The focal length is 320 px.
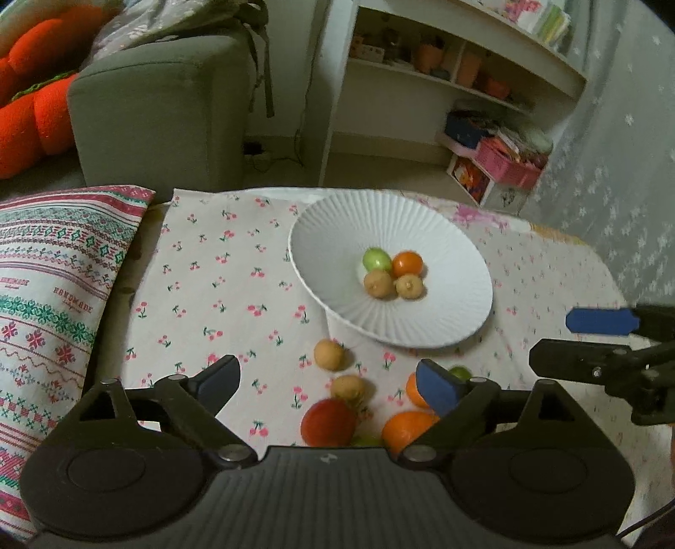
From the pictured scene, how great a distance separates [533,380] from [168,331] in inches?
14.79

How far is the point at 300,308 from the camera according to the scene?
29.6 cm

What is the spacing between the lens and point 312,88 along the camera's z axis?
2.845ft

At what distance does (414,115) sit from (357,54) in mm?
446

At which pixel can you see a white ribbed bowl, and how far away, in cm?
(401,325), 26.8 cm

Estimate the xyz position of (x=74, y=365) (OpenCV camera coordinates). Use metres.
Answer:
(-0.195, 0.058, 0.178)

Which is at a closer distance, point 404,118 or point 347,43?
point 347,43

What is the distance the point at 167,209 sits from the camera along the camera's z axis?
0.35 m

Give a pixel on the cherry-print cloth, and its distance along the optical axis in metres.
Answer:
(220, 270), 0.310 metres

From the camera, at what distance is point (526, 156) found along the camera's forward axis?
3.231ft

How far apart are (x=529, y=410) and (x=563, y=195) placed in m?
1.23

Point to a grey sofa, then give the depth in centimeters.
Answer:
[160, 110], 27.2 centimeters

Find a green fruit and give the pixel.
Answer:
(376, 259)

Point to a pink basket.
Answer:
[506,165]

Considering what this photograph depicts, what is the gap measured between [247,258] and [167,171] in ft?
0.53

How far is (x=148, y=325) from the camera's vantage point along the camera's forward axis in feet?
0.83

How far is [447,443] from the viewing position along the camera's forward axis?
2.41 inches

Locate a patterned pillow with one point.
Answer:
(55, 275)

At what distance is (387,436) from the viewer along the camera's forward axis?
0.674ft

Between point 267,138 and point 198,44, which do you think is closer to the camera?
point 198,44

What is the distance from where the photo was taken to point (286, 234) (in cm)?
36.1

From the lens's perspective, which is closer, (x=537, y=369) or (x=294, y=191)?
(x=537, y=369)

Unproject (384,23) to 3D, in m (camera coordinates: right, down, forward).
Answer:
(0.204, -0.978, 0.835)
